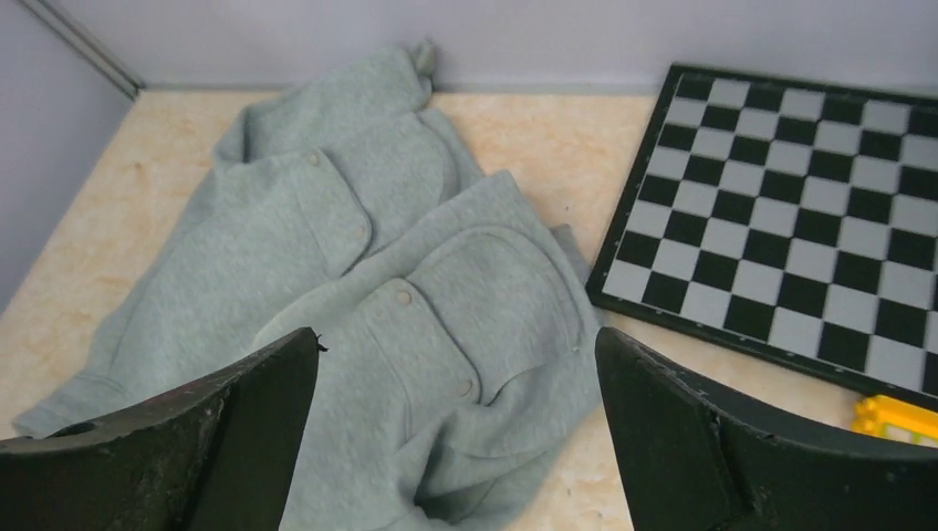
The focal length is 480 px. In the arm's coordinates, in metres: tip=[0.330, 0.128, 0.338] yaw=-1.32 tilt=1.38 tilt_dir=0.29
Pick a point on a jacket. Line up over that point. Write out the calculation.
Jacket: at (365, 277)
Spot straight below the gripper: (536, 459)
Error right in the picture ≈ -0.161 m
Error up in the picture ≈ 0.180 m
Picture right, in the arm's axes = (cos(yaw), sin(yaw)) = (cos(-1.32), sin(-1.32)) = (0.248, -0.969)
Picture up, in the arm's axes = (-sin(yaw), cos(yaw)) = (0.969, 0.248)
Move = error right * picture right + error up * picture up = -0.161 * (0.248, -0.969) + 0.180 * (0.969, 0.248) = (0.134, 0.201) m
Target = tip + move = (0.330, 0.128) + (0.134, 0.201) = (0.464, 0.329) m
Length of the move = sqrt(0.134^2 + 0.201^2) = 0.242 m
Lined up before the move (within 0.02 m)? 0.242 >= 0.02, so no
